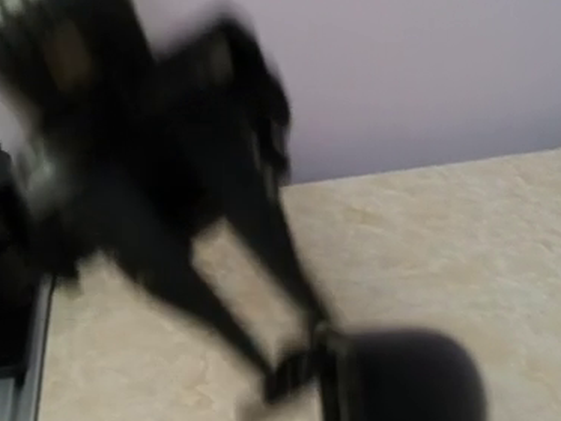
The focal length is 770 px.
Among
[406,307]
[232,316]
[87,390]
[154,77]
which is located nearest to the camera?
[232,316]

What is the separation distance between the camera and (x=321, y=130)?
0.86 meters

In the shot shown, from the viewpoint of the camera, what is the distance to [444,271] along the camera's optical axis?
665mm

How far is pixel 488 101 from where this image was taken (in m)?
0.89

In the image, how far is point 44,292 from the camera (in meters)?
0.66

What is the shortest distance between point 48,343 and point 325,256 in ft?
0.84

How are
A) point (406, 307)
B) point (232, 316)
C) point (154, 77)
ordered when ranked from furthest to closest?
1. point (406, 307)
2. point (154, 77)
3. point (232, 316)

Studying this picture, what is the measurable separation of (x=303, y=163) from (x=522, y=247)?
285 millimetres

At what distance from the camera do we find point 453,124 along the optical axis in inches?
35.31

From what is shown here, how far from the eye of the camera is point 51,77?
0.516 feet

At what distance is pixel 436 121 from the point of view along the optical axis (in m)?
0.89

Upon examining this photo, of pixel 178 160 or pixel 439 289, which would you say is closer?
pixel 178 160

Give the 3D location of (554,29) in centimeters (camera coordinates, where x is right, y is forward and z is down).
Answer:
(32.5, 87.2, -21.2)

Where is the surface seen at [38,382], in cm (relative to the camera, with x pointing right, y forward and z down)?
(-18.1, 55.4, 13.1)

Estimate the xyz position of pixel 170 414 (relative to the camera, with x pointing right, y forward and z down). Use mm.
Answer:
(-75, 519, 141)

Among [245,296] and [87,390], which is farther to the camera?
[245,296]

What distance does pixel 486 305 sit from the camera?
24.20 inches

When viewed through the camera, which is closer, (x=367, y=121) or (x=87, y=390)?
(x=87, y=390)

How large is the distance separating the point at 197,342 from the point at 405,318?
165 mm

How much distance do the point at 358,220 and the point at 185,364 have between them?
0.26 m

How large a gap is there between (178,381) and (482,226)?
342 millimetres

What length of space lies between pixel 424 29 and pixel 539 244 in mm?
283

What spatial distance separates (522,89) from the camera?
0.90 metres
